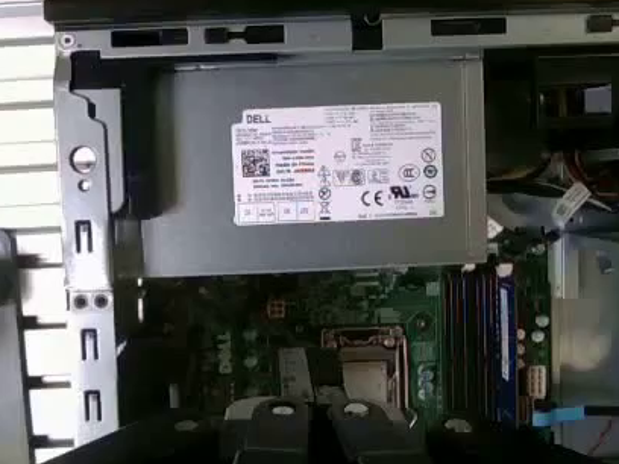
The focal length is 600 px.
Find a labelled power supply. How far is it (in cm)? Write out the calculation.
Location: (305, 179)
Opposite edges: (155, 171), (483, 155)
Span in the image = √((483 − 155)² + (171 − 155)²) = 328 px
Physical span ≈ 12.2 cm
Distance from the camera = focal length × physical span / span in the image = 600 × 12.2 / 328 = 22.3 cm
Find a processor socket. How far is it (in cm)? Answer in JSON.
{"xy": [360, 354], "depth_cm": 36.8}
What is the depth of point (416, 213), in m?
0.224
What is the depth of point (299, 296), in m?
0.370
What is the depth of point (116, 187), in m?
0.209
